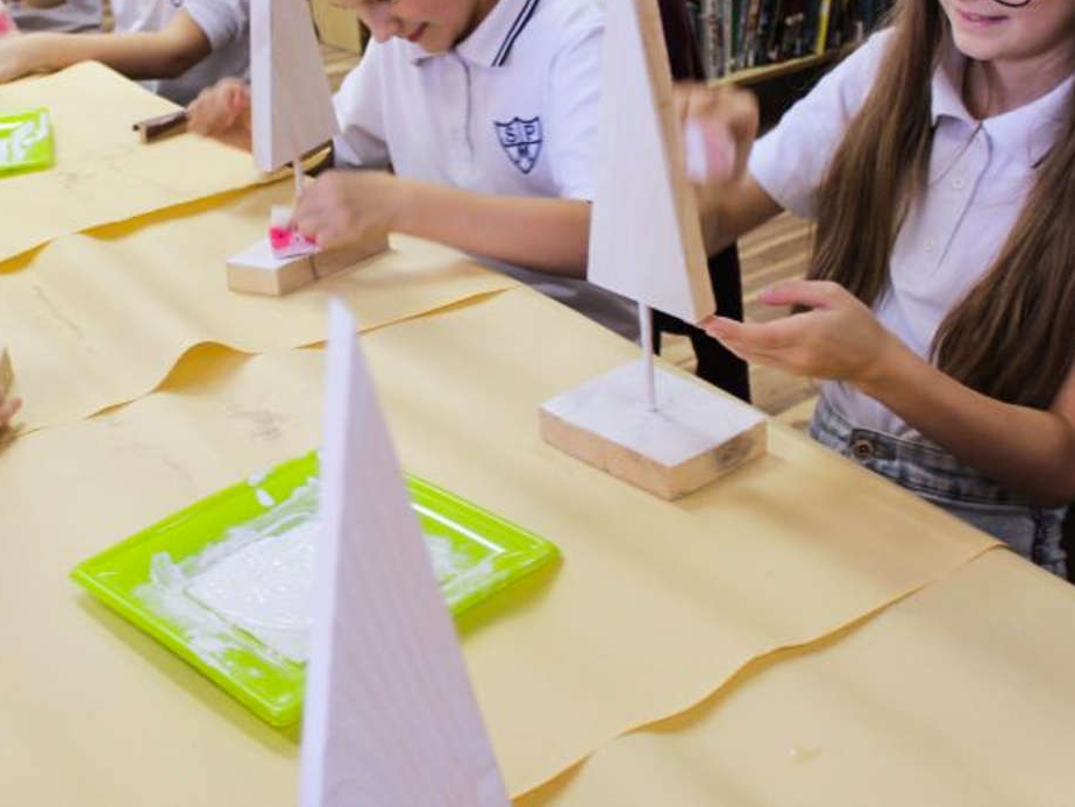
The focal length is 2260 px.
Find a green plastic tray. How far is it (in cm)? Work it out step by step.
Pixel: (263, 517)
Endpoints: (89, 592), (550, 543)
Span in pixels = sqrt((550 - 89)**2 + (592 - 543)**2) = 464 px
Physical span ~ 24.3 cm
Depth = focal length * physical span / span in pixels = 2260 * 24.3 / 464 = 118.4 cm
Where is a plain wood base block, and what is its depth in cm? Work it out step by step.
Pixel: (654, 433)
Endpoints: (542, 416), (766, 444)
Span in pixels = sqrt((766 - 542)**2 + (444 - 416)**2) = 226 px
Physical span ~ 12.5 cm
Depth = focal length * physical span / span in pixels = 2260 * 12.5 / 226 = 125.0 cm
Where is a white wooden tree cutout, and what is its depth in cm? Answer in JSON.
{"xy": [649, 263], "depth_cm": 124.7}
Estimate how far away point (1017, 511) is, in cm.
137.5
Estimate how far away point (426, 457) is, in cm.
129.2
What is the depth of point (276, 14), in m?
1.564
